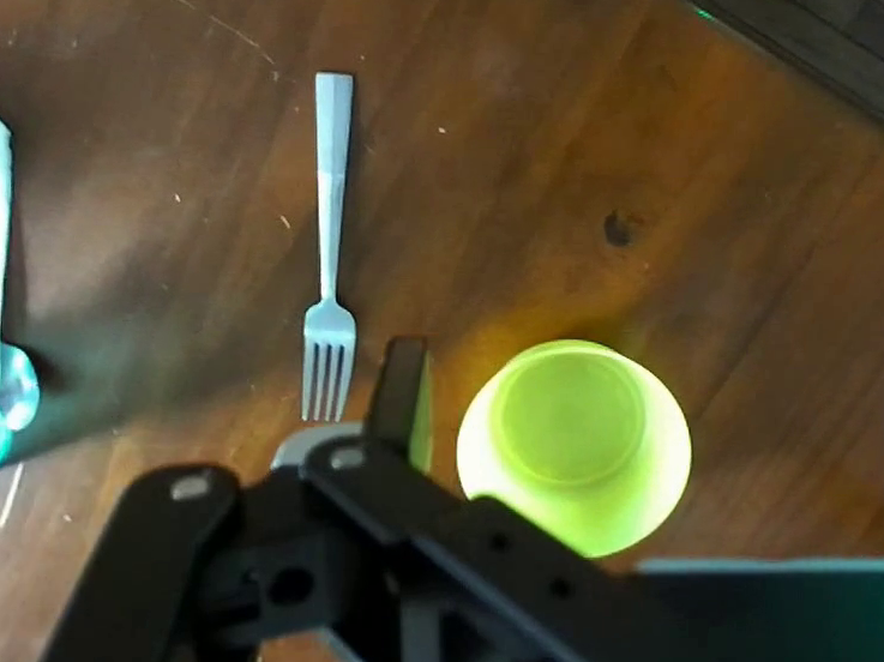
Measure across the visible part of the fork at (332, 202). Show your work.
Real span ≈ 19.3 cm
Endpoints: (327, 421), (336, 75)
Span in pixels = √((336 − 327)² + (421 − 75)²) = 346 px
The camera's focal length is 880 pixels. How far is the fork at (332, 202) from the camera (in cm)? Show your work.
Distance from the camera = focal length × real span ÷ span in pixels = 880 × 19.3 ÷ 346 = 49.1 cm
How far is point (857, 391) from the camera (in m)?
0.494
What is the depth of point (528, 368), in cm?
49.1
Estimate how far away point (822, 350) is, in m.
0.487
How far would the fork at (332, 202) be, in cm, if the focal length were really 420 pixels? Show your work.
Distance from the camera = focal length × real span ÷ span in pixels = 420 × 19.3 ÷ 346 = 23.4 cm
